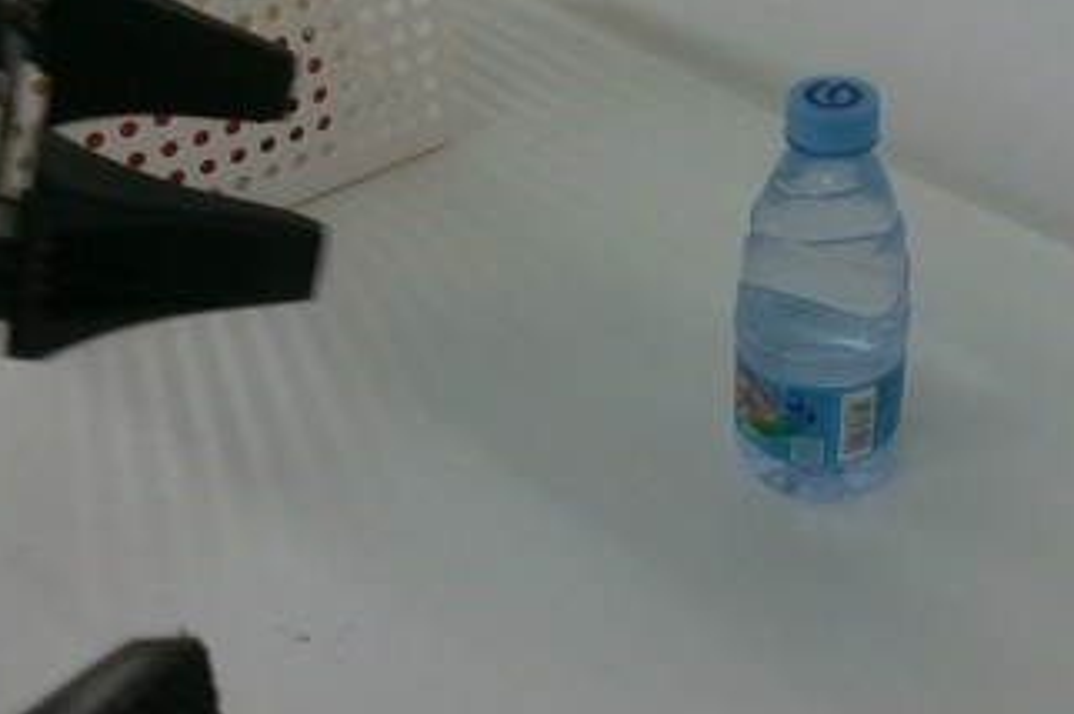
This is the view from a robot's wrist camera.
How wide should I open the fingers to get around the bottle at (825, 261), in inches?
2.4 in
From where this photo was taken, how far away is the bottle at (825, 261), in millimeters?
520 mm
